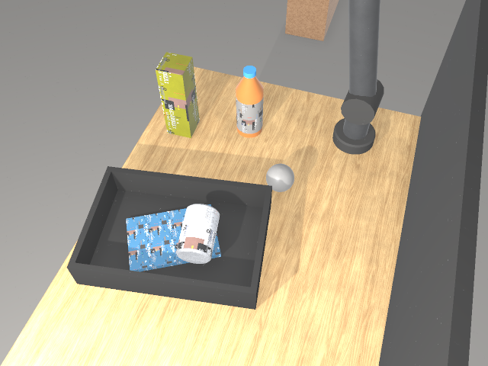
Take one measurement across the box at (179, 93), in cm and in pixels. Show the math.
Actual size ≈ 8.9 cm
Edges: (160, 96), (196, 92)
Apparent size = √((196 - 160)² + (96 - 92)²) = 36 px
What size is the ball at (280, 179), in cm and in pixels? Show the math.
Actual size ≈ 6.3 cm
Edges: (280, 164), (280, 191)
Apparent size = 191 - 164 = 27 px
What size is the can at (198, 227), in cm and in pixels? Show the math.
Actual size ≈ 12.4 cm
Edges: (192, 262), (203, 204)
Apparent size = √((203 - 192)² + (262 - 204)²) = 59 px
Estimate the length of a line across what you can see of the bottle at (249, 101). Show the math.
Actual size ≈ 6.3 cm
Edges: (236, 101), (262, 101)
Apparent size = 262 - 236 = 26 px
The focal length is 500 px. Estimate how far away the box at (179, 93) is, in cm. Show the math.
Distance from the camera = focal length × actual size / apparent size = 500 × 8.9 / 36 = 123.6 cm
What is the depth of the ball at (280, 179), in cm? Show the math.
Distance from the camera = focal length × actual size / apparent size = 500 × 6.3 / 27 = 116.7 cm
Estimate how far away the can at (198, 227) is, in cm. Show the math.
Distance from the camera = focal length × actual size / apparent size = 500 × 12.4 / 59 = 105.1 cm
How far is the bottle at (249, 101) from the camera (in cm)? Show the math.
Distance from the camera = focal length × actual size / apparent size = 500 × 6.3 / 26 = 121.2 cm
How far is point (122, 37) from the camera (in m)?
3.011
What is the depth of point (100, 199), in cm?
109.5
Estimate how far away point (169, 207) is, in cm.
116.7
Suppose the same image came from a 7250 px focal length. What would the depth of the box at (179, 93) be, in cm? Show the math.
Distance from the camera = focal length × actual size / apparent size = 7250 × 8.9 / 36 = 1792.4 cm
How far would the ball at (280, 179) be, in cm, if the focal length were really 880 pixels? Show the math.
Distance from the camera = focal length × actual size / apparent size = 880 × 6.3 / 27 = 205.3 cm
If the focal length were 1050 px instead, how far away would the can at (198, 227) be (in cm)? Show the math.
Distance from the camera = focal length × actual size / apparent size = 1050 × 12.4 / 59 = 220.7 cm
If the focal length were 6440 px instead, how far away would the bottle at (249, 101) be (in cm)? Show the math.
Distance from the camera = focal length × actual size / apparent size = 6440 × 6.3 / 26 = 1560.5 cm
